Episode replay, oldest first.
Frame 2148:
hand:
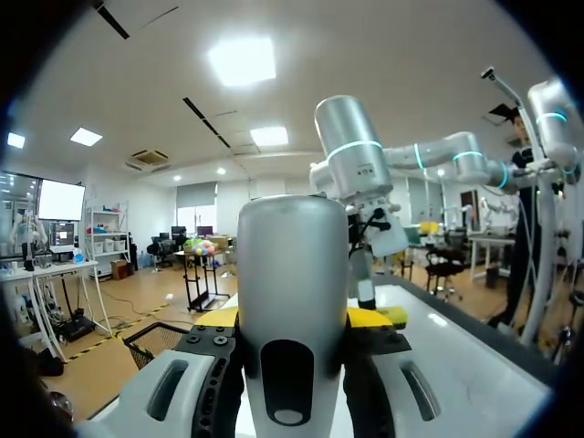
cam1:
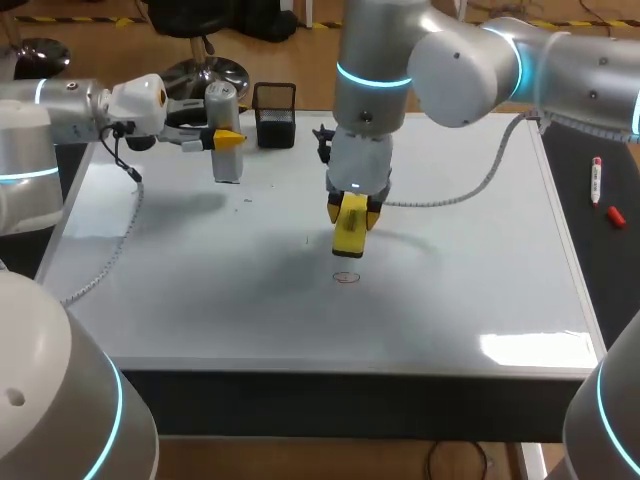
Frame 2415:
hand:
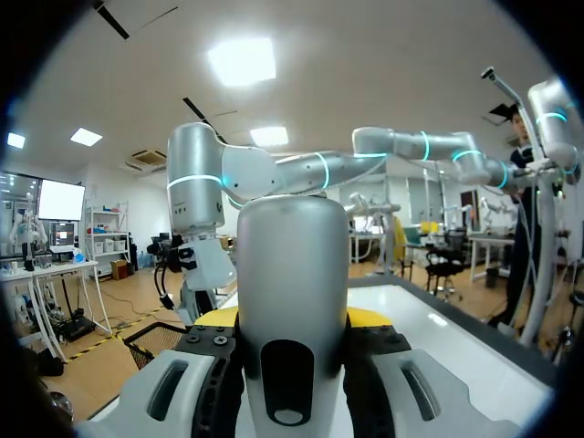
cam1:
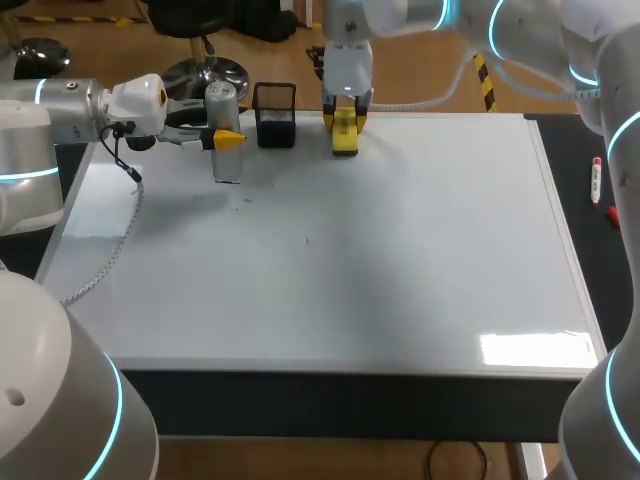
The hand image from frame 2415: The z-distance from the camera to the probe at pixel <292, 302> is 0.07 meters.
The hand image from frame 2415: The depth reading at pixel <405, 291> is 0.56 meters.
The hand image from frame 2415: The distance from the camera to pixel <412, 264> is 2.32 meters.
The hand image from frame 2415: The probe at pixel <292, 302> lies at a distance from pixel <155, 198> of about 6.06 meters.
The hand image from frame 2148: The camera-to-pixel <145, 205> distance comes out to 4.13 meters.
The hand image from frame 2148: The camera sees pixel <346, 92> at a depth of 1.97 meters.
